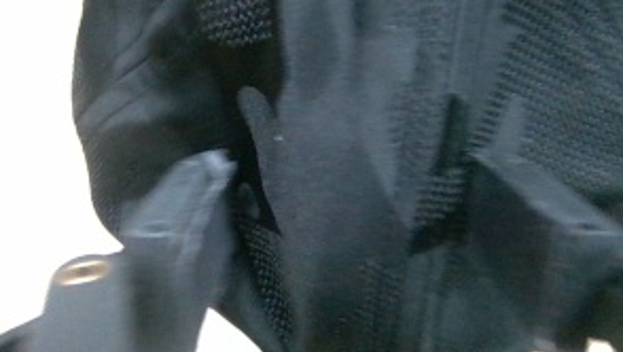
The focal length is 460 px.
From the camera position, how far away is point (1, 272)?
0.179m

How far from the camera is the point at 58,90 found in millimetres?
199

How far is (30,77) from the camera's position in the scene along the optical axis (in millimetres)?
201

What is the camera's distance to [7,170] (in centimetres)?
19.0

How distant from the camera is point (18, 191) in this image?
18.8 cm

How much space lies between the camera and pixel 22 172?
190 millimetres

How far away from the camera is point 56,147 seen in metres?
0.193

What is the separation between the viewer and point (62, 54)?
8.05 inches
